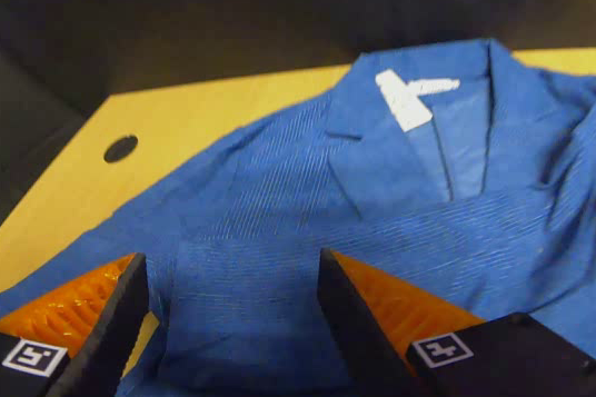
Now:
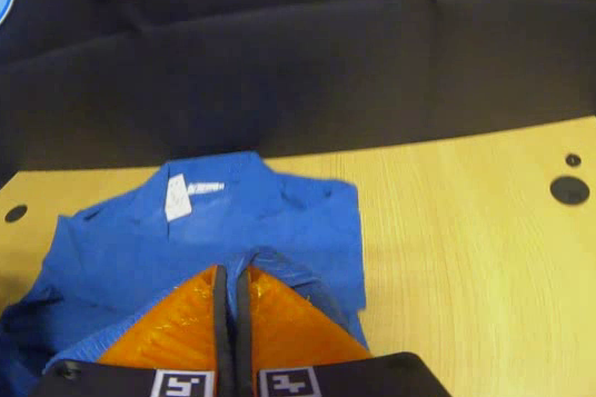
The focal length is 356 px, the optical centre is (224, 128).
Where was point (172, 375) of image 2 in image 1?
on the gripper
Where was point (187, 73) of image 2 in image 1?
out of view
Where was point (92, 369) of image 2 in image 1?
on the gripper
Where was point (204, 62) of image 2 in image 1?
out of view
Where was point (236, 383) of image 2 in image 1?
on the gripper
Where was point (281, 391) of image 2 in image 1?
on the gripper
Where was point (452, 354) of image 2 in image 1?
out of view
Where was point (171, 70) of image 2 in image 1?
out of view
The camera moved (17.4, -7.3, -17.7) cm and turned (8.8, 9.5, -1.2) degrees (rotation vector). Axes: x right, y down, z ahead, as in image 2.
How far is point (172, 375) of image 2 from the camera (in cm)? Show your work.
Match in image 1: it moves with the camera, so can't triangulate
Depth by eye ~ 6.5 cm
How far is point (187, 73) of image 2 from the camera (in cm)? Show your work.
Match in image 1: out of view, so can't triangulate
Depth by eye ~ 43.8 cm
